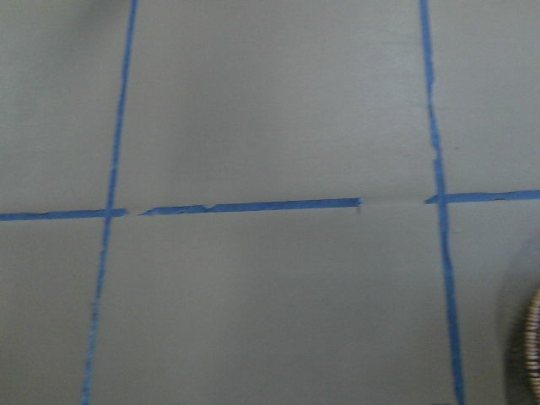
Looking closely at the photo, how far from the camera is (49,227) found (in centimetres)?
49.8

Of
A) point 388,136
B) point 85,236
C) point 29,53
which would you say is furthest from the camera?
point 29,53

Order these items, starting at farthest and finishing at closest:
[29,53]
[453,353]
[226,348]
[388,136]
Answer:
[29,53] → [388,136] → [226,348] → [453,353]

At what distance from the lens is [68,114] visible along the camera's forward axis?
540 millimetres

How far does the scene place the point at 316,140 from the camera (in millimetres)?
469

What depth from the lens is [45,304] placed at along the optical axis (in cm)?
47.2

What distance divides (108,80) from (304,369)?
453 millimetres

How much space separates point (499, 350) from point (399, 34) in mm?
376

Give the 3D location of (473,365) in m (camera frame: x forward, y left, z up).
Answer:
(0.380, -0.198, -0.161)

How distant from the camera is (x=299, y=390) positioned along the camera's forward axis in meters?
0.401

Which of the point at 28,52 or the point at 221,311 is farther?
the point at 28,52

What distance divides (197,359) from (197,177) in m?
0.209

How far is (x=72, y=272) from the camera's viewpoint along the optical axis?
47.6cm

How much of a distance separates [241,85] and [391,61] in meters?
0.190

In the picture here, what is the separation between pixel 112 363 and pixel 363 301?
0.288 meters

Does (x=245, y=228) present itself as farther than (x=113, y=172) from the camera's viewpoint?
No

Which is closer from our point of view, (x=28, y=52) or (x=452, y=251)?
(x=452, y=251)

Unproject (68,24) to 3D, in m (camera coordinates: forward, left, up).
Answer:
(0.584, 0.304, 0.266)

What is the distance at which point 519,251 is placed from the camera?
400 mm

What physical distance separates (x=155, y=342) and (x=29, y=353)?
0.522 feet

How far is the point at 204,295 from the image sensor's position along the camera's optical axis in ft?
1.452

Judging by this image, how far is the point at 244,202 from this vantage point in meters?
0.464

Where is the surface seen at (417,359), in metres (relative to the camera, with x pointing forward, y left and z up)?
(0.390, -0.146, -0.159)
